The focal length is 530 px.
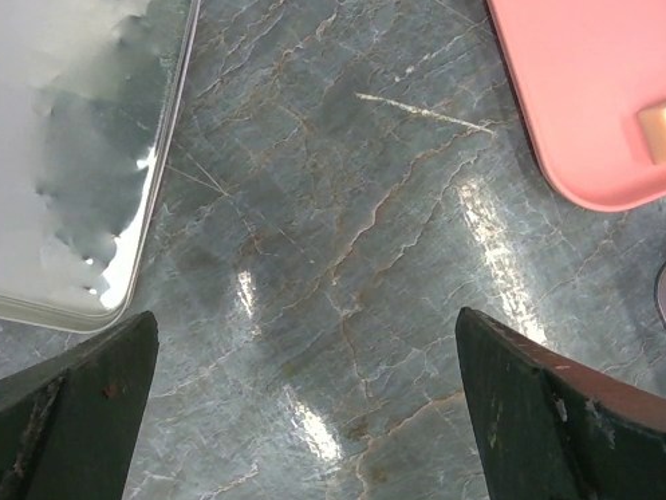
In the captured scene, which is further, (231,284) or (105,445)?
(231,284)

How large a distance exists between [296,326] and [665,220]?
0.18 metres

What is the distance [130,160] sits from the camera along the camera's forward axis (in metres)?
0.24

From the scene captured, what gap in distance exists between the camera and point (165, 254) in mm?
243

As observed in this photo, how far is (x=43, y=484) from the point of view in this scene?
0.276 ft

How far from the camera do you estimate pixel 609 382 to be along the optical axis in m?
0.10

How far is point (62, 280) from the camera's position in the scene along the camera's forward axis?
240mm

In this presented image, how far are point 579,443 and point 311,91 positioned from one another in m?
0.19

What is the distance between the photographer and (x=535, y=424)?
0.326 feet

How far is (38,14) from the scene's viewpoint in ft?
0.74

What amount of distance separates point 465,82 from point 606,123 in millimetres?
69

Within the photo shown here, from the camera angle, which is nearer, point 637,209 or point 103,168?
point 103,168

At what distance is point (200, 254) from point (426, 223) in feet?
0.35

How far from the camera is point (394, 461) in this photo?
26.1 centimetres

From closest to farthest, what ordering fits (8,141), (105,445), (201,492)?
1. (105,445)
2. (8,141)
3. (201,492)

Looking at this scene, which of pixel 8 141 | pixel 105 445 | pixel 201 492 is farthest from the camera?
pixel 201 492

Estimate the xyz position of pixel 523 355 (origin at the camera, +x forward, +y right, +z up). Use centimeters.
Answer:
(10.7, 3.8, -2.1)

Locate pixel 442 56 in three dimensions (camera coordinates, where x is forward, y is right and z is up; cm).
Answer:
(24.4, 5.0, 8.9)

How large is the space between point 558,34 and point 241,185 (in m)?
0.16

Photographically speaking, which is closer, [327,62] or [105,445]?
[105,445]

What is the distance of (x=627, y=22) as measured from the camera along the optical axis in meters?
0.25

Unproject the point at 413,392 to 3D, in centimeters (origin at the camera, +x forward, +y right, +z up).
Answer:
(25.8, 3.9, -7.0)

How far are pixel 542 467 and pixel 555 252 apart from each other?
0.18 metres
